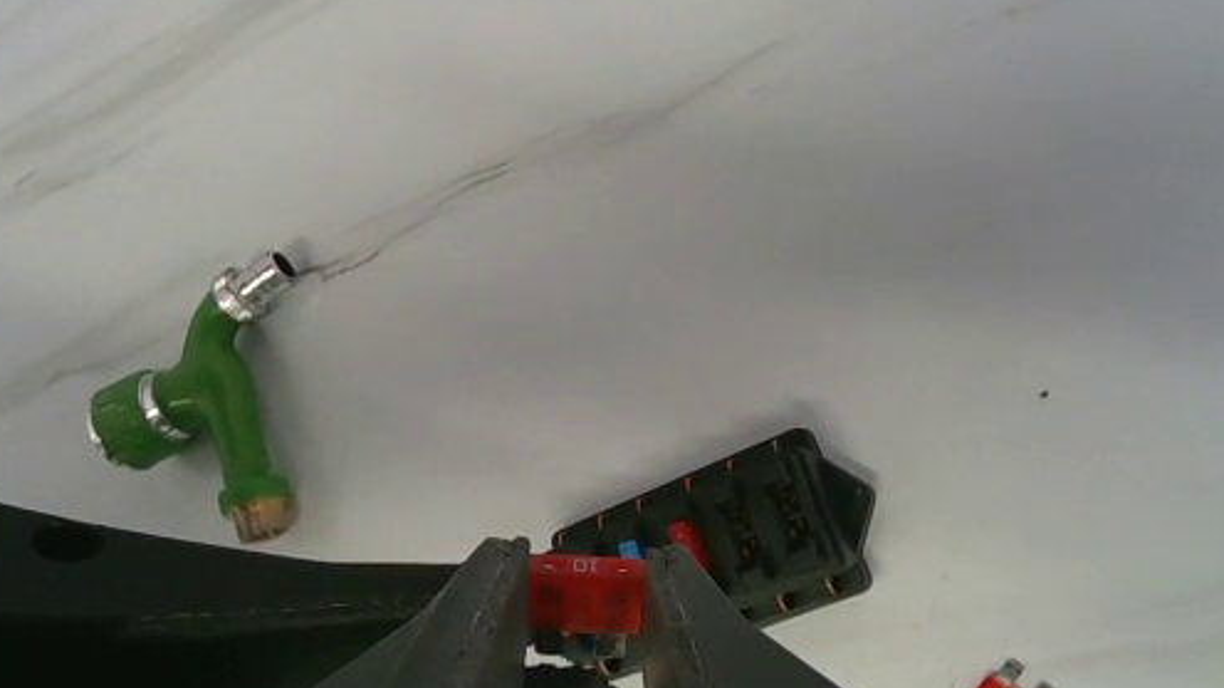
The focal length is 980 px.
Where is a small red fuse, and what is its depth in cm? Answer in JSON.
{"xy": [587, 590], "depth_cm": 14.4}
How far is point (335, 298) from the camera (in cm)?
38.8
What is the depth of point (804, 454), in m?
0.278
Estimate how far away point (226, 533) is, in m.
0.407
